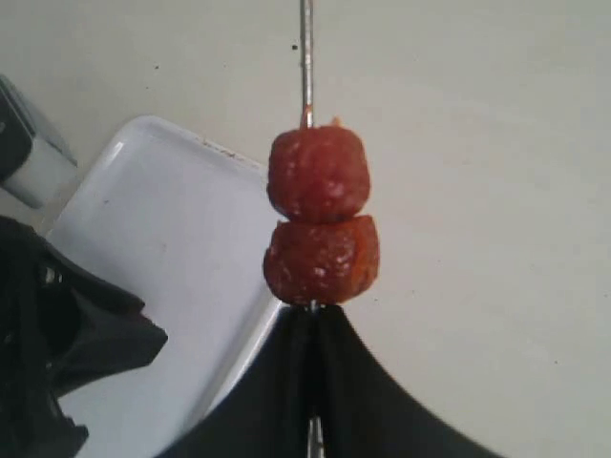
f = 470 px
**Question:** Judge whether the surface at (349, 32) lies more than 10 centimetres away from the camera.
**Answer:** Yes.

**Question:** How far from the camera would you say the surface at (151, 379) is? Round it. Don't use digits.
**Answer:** Twenty-nine centimetres.

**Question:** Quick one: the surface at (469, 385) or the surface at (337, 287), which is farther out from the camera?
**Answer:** The surface at (469, 385).

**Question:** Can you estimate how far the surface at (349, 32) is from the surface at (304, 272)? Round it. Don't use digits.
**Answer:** Twenty-seven centimetres.

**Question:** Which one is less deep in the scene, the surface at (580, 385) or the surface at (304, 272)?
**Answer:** The surface at (304, 272).

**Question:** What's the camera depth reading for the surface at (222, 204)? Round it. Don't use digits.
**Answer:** Thirty-two centimetres.

